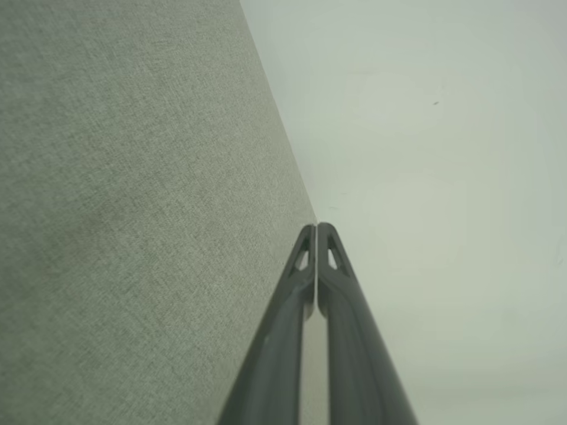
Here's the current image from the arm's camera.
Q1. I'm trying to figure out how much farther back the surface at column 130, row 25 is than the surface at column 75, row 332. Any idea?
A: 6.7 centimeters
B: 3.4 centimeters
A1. A: 6.7 centimeters

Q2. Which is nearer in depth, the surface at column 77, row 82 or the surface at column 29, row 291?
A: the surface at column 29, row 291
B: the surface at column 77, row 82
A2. A: the surface at column 29, row 291

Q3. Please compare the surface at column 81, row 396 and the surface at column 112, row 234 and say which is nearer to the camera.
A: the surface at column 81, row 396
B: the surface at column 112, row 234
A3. A: the surface at column 81, row 396

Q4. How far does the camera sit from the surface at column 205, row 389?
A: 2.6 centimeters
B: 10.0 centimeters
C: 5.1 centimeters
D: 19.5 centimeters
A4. D: 19.5 centimeters

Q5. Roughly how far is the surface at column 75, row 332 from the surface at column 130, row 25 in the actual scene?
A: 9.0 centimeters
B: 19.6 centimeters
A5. B: 19.6 centimeters

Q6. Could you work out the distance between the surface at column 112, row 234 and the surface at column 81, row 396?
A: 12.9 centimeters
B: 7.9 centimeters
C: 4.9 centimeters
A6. B: 7.9 centimeters

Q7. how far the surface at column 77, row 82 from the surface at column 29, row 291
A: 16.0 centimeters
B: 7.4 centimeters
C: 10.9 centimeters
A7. C: 10.9 centimeters

